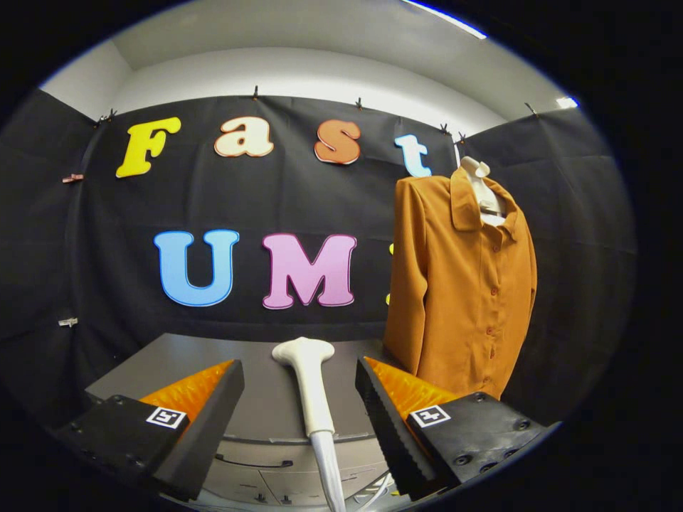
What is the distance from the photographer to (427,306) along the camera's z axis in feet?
1.255

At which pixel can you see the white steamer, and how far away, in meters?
(307, 384), 0.300 meters

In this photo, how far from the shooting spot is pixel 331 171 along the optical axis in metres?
0.897

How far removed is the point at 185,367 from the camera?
30.9 centimetres

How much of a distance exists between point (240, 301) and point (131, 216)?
23.43 inches

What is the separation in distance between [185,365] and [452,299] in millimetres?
519

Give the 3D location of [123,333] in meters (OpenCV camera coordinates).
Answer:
(-0.887, 0.368, 0.592)

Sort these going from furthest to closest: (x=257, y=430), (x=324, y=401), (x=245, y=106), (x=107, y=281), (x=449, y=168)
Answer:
1. (x=449, y=168)
2. (x=245, y=106)
3. (x=107, y=281)
4. (x=324, y=401)
5. (x=257, y=430)

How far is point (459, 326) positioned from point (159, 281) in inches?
37.13

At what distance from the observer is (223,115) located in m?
0.727

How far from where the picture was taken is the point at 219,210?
0.747m

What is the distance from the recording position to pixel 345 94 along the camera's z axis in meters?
0.966

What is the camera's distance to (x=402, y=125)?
105.2 cm

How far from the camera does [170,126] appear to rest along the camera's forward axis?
2.097ft

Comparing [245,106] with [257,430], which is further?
[245,106]

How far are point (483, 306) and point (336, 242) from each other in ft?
1.992

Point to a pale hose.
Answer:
[329, 469]

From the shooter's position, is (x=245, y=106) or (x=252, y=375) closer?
(x=252, y=375)

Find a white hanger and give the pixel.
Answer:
[482, 188]

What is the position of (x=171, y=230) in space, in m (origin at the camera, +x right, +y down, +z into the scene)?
(-0.609, -0.118, 0.681)

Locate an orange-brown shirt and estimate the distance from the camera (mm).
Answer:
(467, 284), 407 mm

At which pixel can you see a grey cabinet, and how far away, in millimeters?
(268, 398), 286 millimeters
